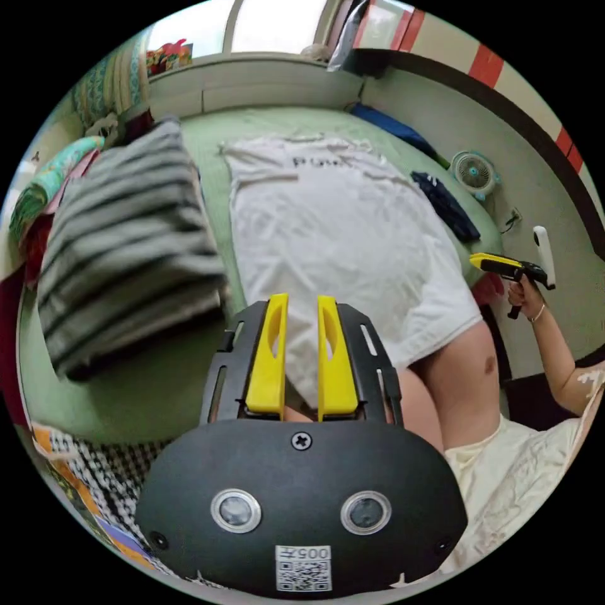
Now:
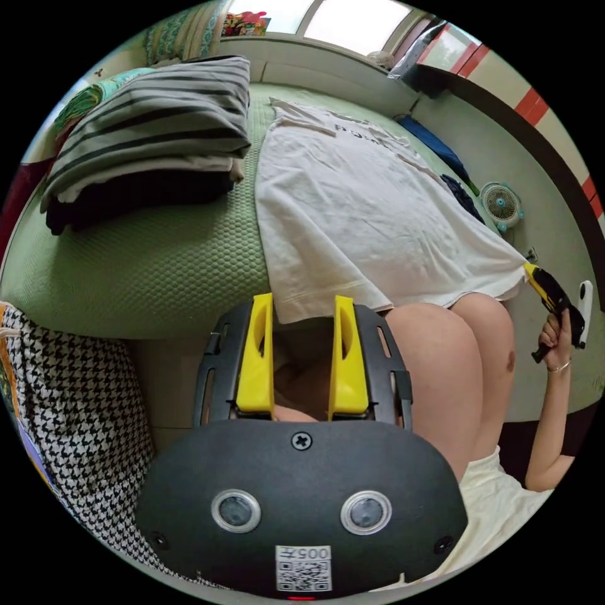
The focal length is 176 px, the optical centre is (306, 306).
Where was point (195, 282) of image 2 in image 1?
hidden
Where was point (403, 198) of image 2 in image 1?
[381, 238]
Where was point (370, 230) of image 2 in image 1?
[357, 303]
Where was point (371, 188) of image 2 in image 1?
[348, 243]
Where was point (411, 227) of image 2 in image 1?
[393, 276]
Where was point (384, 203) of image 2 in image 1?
[364, 257]
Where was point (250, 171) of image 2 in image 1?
[233, 275]
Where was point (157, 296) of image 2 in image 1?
hidden
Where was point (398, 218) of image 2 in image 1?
[380, 271]
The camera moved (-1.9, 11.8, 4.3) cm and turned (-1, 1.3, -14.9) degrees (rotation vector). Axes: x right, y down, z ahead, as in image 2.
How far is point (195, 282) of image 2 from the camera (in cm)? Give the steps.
In image 1: hidden, so can't triangulate
Depth: about 16.0 cm
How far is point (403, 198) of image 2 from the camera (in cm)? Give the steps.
In image 1: (381, 238)
Lens distortion: too large to triangulate
Depth: about 29.4 cm
